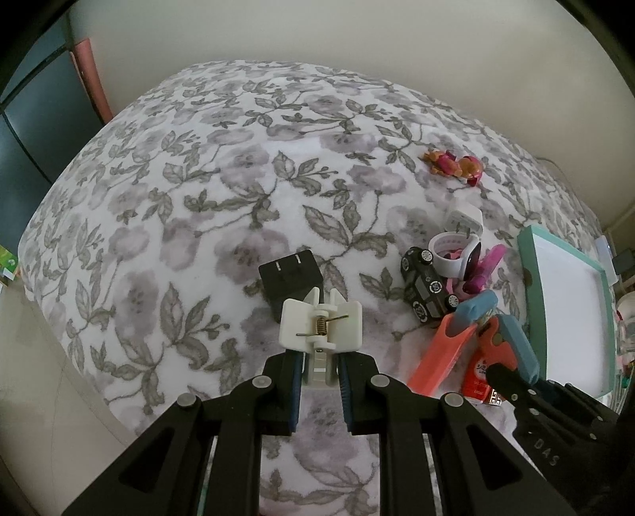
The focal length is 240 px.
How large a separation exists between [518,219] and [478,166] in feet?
0.345

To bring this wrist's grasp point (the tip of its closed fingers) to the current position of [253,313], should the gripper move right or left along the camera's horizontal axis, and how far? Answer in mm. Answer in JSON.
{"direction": "left", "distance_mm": 51}

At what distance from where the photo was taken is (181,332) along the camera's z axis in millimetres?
184

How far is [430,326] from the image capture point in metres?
0.195

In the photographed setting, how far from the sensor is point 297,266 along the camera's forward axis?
15.9cm

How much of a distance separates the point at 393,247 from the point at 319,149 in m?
0.156

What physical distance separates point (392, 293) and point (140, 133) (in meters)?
0.485

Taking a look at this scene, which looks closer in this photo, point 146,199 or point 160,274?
point 160,274

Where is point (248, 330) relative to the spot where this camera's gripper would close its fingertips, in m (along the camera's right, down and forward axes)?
(-0.055, 0.012, 0.059)

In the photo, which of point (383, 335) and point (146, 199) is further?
point (146, 199)

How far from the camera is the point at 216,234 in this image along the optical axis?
223 mm

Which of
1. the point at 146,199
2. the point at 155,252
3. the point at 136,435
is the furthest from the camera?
the point at 146,199

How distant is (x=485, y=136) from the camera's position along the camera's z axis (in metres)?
0.337

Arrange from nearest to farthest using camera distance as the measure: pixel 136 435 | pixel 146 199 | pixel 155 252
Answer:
pixel 136 435
pixel 155 252
pixel 146 199

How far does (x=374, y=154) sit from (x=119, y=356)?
0.367 m

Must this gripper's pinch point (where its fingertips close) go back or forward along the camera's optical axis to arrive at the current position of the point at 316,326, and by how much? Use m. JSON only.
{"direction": "back", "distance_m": 0.025}

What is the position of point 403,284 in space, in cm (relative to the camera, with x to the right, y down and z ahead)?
(7.9, 1.1, 21.2)

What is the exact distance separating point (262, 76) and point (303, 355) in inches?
21.21

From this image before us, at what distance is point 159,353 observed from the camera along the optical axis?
6.88 inches

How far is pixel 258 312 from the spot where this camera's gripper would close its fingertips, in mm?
81

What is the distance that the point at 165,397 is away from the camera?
16.0 centimetres

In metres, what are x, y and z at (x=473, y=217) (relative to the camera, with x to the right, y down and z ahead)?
(0.158, -0.055, 0.204)

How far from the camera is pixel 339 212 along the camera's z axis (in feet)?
0.786

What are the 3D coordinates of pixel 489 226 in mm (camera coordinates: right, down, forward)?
(218, -58, 247)

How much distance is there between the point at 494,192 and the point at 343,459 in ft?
1.213

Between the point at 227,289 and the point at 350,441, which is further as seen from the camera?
the point at 227,289

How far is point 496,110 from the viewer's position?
337mm
